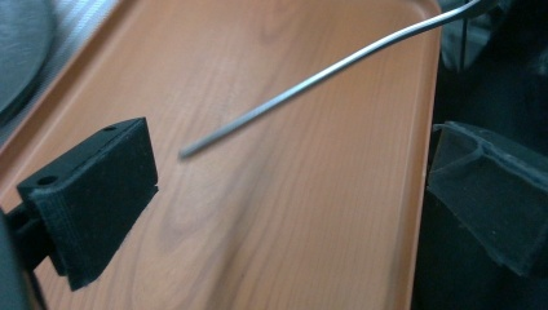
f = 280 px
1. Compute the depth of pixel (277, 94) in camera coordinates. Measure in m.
Roughly 0.218 meters.
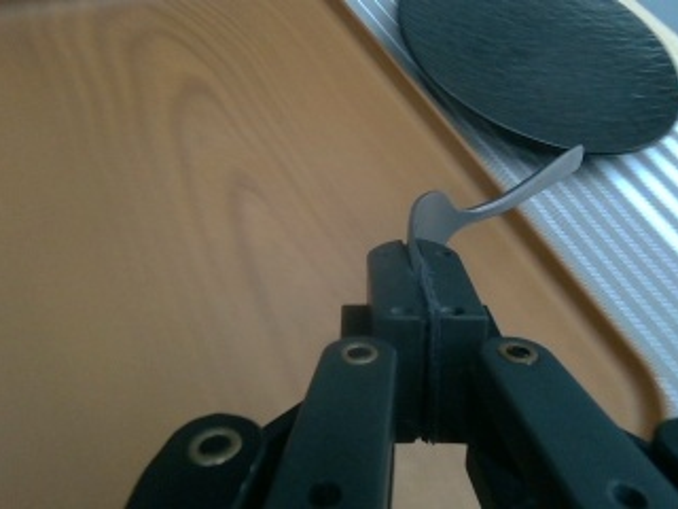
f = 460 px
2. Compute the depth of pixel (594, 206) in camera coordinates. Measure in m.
Roughly 0.263 meters.
